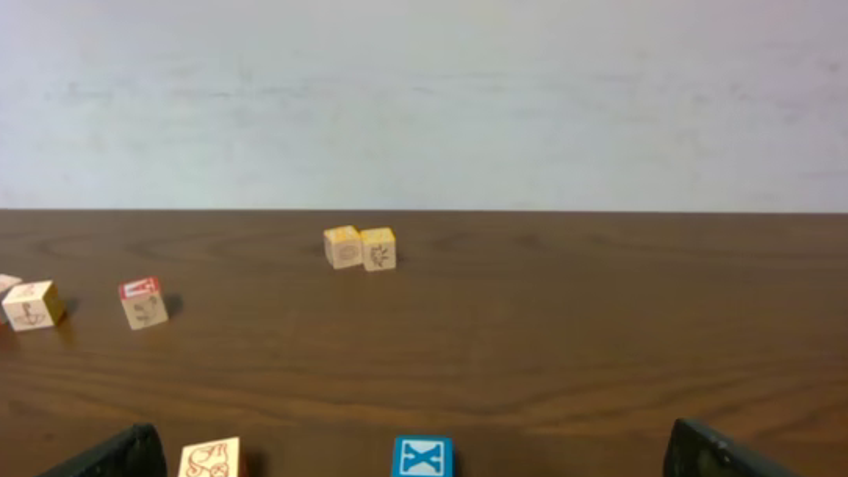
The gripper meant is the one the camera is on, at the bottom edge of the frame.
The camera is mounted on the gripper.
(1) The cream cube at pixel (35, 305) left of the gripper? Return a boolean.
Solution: true
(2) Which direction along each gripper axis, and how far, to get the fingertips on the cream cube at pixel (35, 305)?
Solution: left by 30.0 cm, down by 11.7 cm, forward by 28.7 cm
